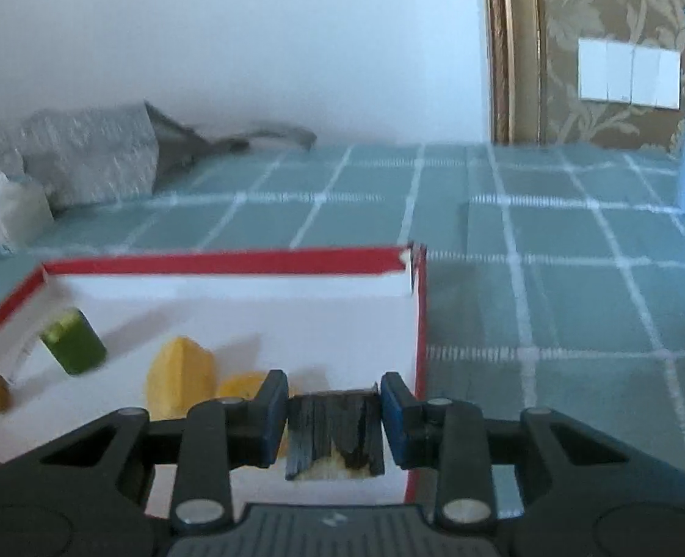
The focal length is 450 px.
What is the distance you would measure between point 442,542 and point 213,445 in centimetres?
4.4

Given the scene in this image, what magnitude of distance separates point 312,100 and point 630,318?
630 millimetres

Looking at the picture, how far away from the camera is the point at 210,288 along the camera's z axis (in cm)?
32.1

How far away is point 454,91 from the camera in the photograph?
0.683 meters

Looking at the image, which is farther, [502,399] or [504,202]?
[504,202]

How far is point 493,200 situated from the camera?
41.8 centimetres

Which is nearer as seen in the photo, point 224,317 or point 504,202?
point 224,317

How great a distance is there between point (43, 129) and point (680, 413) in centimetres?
72.6

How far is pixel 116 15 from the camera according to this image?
27.42 inches

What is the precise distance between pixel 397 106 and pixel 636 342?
0.583 meters

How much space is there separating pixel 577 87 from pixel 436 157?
0.259 m

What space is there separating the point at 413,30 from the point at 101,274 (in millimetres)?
586

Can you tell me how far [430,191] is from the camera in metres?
0.450

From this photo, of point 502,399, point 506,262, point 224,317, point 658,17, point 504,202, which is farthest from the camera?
point 658,17

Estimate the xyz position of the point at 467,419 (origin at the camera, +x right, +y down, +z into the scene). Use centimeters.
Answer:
(2.5, 2.8, 8.7)

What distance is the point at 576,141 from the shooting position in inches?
23.45

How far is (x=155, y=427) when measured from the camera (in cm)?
8.5

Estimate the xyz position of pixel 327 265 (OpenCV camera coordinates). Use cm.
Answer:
(-1.0, -0.9, 30.4)

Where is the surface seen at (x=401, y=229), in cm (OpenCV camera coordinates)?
(5.1, -4.2, 39.1)

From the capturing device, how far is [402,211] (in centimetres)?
41.8

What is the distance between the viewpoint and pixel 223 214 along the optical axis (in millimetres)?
458

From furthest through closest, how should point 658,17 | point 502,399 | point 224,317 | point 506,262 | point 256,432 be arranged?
point 658,17
point 506,262
point 224,317
point 502,399
point 256,432
